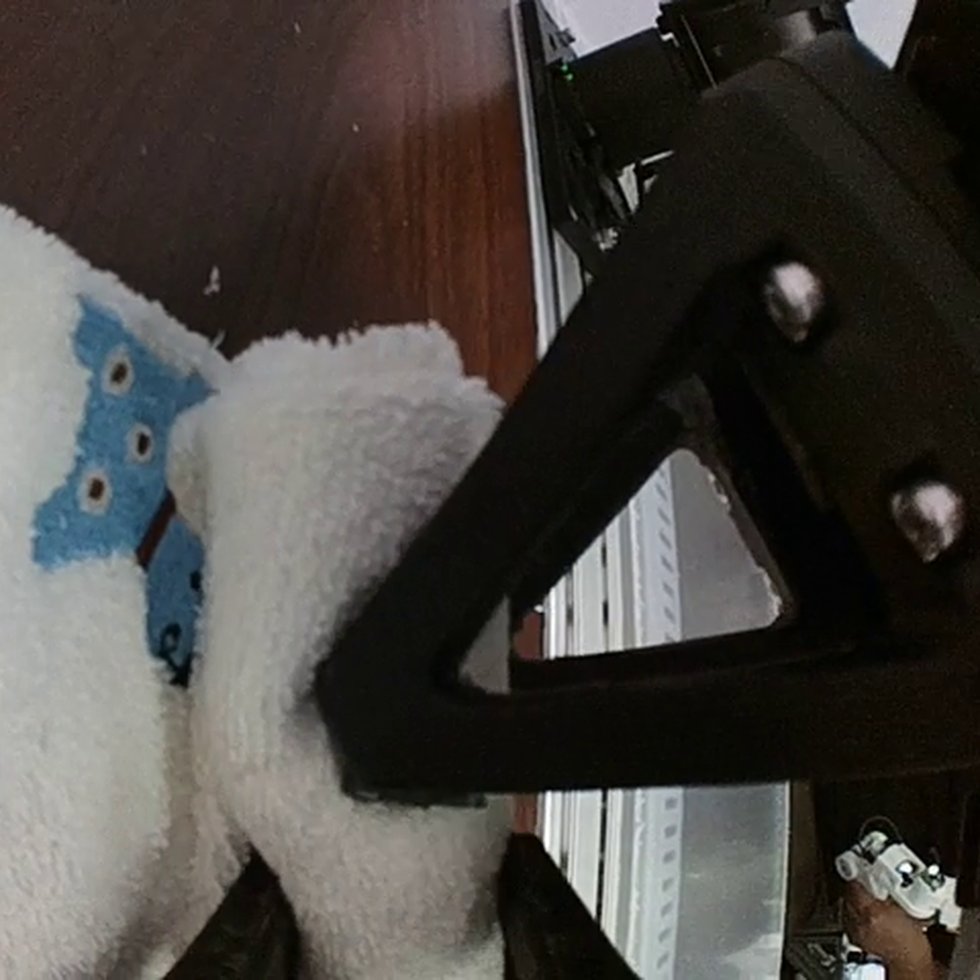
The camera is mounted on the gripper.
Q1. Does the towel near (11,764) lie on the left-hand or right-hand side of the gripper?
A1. Left.

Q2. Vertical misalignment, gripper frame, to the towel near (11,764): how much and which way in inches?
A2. 1.5 inches up.

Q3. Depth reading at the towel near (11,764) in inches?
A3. Approximately 2.3 inches.

